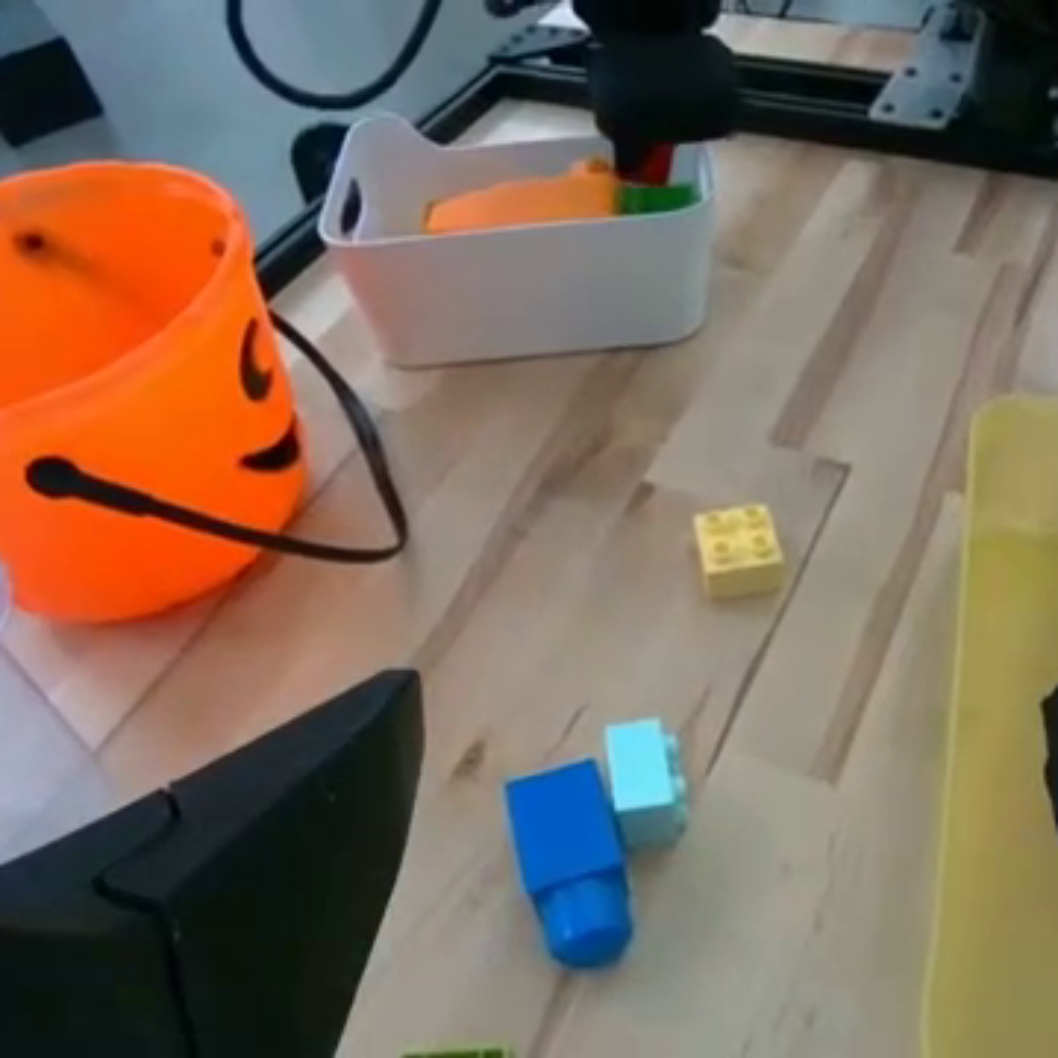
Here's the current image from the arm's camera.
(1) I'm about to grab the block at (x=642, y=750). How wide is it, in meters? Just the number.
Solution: 0.025
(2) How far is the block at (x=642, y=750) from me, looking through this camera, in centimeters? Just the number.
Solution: 32.1
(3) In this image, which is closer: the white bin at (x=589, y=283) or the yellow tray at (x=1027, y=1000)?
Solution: yellow tray
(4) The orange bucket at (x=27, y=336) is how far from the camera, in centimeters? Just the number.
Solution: 44.3
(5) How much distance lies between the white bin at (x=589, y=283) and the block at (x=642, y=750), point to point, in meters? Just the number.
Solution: 0.253
